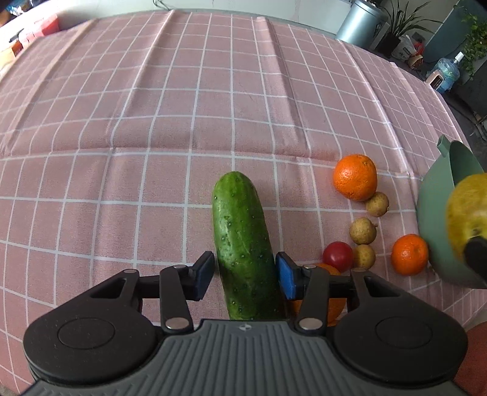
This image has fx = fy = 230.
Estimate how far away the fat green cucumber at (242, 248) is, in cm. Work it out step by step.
True size ≈ 3.5 cm
Endpoints: (216, 254), (270, 242)
Size in the image = √((270 − 216)² + (254 − 242)²) = 55 px
Distance from the camera = focal length × true size / size in the image = 230 × 3.5 / 55 = 14.6 cm
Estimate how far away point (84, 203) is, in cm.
16.0
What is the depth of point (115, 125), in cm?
18.8
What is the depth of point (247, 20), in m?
0.320
